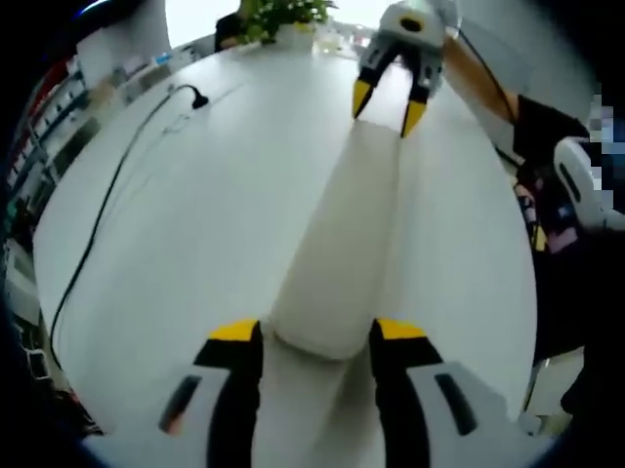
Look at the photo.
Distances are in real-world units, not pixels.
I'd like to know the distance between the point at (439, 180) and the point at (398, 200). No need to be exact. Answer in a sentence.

As the crow flies, the point at (439, 180) to the point at (398, 200) is 76 mm.

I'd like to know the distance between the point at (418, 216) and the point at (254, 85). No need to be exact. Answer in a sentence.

As the crow flies, the point at (418, 216) to the point at (254, 85) is 412 mm.

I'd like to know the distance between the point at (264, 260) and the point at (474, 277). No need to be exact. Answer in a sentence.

As the crow flies, the point at (264, 260) to the point at (474, 277) is 187 mm.

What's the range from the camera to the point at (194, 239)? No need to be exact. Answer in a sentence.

Measured from the camera, the point at (194, 239) is 155 mm away.

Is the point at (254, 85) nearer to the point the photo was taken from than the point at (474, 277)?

No

